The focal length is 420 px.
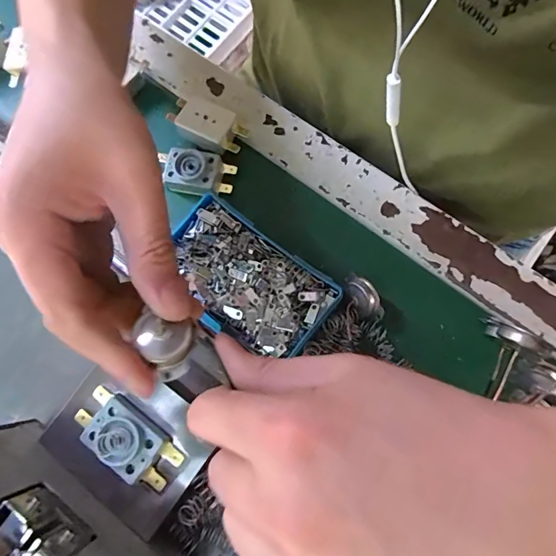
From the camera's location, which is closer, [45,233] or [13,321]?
[45,233]

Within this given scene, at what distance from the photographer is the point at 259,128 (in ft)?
1.041

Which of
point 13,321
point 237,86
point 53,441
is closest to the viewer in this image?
point 53,441

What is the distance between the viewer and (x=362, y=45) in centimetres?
26.7

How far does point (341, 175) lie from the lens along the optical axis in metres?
0.305

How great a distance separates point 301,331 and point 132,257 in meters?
0.129

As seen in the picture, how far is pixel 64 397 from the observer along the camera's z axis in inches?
10.22

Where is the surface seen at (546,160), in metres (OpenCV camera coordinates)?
(0.161, -0.071, 0.254)

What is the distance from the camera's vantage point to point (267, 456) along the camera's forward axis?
0.426 ft

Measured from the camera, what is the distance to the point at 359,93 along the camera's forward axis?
0.960 feet

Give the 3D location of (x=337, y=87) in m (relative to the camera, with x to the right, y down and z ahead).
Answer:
(0.042, -0.135, 0.298)

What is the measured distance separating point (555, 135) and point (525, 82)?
0.037 meters

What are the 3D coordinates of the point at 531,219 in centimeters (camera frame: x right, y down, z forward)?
(18.7, -4.3, 31.2)

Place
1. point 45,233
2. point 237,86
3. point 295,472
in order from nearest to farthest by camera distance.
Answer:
point 295,472
point 45,233
point 237,86

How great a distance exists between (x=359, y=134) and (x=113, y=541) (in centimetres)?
29.7

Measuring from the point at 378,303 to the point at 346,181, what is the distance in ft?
0.310

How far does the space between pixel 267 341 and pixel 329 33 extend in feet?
0.660

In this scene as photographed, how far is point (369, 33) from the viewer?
259mm

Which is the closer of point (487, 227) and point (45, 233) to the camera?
point (45, 233)

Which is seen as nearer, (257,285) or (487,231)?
(257,285)

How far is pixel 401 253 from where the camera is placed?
0.292m

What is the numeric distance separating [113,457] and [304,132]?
24.5cm

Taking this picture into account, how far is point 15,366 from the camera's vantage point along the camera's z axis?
0.873 ft
